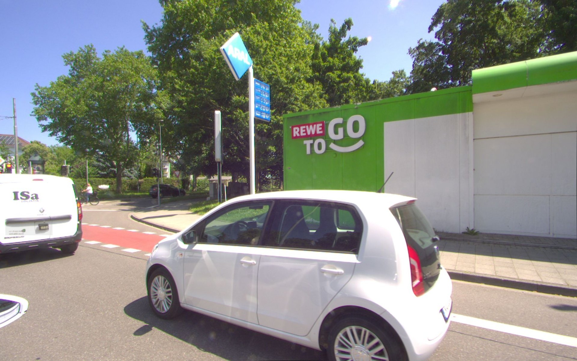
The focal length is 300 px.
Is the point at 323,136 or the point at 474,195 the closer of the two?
the point at 474,195

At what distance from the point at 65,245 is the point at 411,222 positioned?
7.69 meters

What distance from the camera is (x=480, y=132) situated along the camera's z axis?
304 inches

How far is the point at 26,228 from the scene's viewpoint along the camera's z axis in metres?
5.93

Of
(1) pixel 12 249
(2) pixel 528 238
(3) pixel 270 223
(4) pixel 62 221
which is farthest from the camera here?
(2) pixel 528 238

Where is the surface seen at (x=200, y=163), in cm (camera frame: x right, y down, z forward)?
(-679, -167, 2259)

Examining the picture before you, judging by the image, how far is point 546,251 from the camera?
244 inches

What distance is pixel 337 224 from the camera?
3772 millimetres

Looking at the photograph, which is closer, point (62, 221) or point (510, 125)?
point (62, 221)

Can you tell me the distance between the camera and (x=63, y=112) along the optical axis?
117ft

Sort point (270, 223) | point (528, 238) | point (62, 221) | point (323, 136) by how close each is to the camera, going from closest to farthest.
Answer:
1. point (270, 223)
2. point (62, 221)
3. point (528, 238)
4. point (323, 136)

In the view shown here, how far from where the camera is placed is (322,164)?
391 inches

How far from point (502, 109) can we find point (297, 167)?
239 inches

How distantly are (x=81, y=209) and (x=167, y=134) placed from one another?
39.8 m

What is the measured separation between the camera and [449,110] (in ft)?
25.9

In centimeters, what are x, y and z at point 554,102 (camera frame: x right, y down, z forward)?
(624, -190, 694)

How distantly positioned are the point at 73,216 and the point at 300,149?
6731 mm

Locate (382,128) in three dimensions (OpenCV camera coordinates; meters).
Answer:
(2.81, -1.64, 8.84)

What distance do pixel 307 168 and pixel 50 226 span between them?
7.10 m

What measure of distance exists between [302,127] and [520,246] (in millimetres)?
6776

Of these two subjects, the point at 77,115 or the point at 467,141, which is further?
the point at 77,115

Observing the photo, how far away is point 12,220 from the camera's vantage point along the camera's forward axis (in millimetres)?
5685

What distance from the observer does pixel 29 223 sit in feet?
19.3
